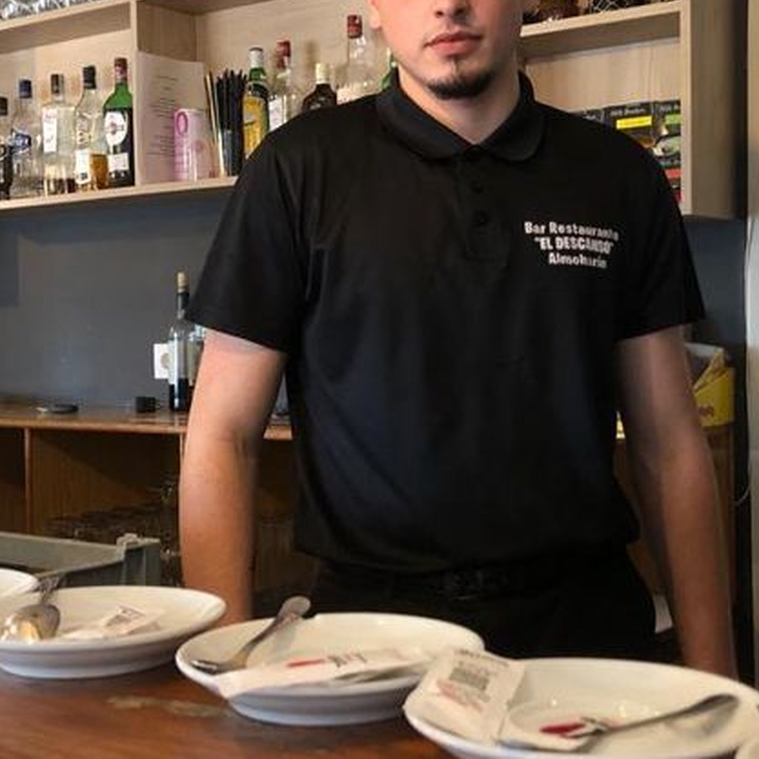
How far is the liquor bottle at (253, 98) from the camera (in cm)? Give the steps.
Edges: (253, 47), (252, 153)
Real size across the line of sight ≈ 24.8 cm
Size in pixels = sqrt((253 - 252)^2 + (153 - 47)^2) = 106 px
Focal length ≈ 1180 px
Depth = focal length * real size / size in pixels = 1180 * 24.8 / 106 = 276.1 cm
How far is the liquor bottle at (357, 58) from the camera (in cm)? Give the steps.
Edges: (358, 13), (349, 101)
Real size across the line of sight ≈ 20.1 cm
Size in pixels = sqrt((358 - 349)^2 + (101 - 13)^2) = 88 px
Depth = focal length * real size / size in pixels = 1180 * 20.1 / 88 = 269.5 cm
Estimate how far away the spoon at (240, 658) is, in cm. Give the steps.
Edges: (201, 672), (311, 601)
Real size across the line of sight ≈ 10.5 cm
Size in pixels = sqrt((311 - 201)^2 + (672 - 601)^2) = 131 px
Depth = focal length * real size / size in pixels = 1180 * 10.5 / 131 = 94.6 cm
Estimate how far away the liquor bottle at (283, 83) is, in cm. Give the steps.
Edges: (284, 38), (277, 127)
Real size across the line of sight ≈ 21.0 cm
Size in pixels = sqrt((284 - 277)^2 + (127 - 38)^2) = 89 px
Depth = focal length * real size / size in pixels = 1180 * 21.0 / 89 = 278.4 cm
